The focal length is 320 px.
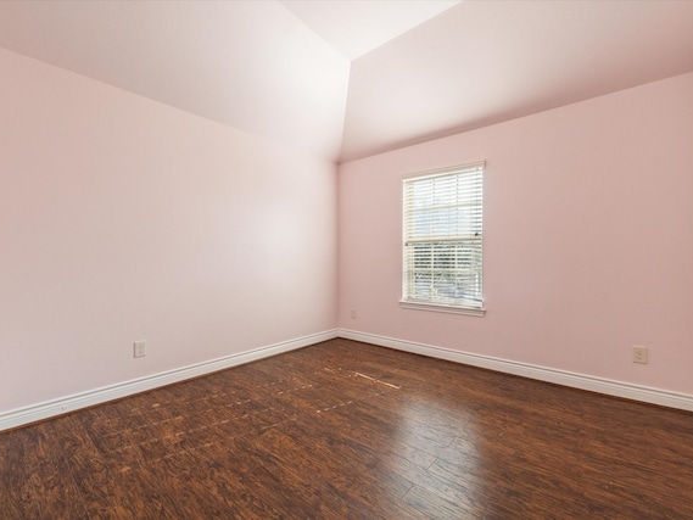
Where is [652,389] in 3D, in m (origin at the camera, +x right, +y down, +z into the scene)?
(2.28, 0.97, 2.54)

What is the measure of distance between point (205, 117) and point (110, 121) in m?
0.81

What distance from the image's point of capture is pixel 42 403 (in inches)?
82.2

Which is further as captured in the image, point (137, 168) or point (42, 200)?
point (137, 168)

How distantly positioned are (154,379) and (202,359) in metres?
0.44

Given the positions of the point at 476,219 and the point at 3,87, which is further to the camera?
the point at 476,219

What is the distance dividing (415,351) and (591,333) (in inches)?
64.4

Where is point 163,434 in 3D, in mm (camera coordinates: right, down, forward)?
(-1143, 1085, 1965)

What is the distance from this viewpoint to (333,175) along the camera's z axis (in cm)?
445

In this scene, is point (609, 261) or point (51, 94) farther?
point (609, 261)

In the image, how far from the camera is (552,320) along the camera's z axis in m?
2.95

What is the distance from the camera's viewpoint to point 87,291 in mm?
2290

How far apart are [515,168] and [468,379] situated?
79.0 inches

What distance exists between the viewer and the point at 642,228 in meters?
2.58

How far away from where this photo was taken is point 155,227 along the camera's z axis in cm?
266

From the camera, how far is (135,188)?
2.53 meters

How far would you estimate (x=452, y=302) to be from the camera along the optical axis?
3.55m

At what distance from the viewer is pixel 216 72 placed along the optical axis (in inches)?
105

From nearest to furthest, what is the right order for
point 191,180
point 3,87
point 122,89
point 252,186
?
point 3,87 < point 122,89 < point 191,180 < point 252,186

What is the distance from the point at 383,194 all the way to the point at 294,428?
2.89 meters

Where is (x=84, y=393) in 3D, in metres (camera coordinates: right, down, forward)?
(-1.91, 0.98, 2.27)

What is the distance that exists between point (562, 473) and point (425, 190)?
2.81 m

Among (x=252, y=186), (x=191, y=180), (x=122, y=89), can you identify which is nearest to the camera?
(x=122, y=89)
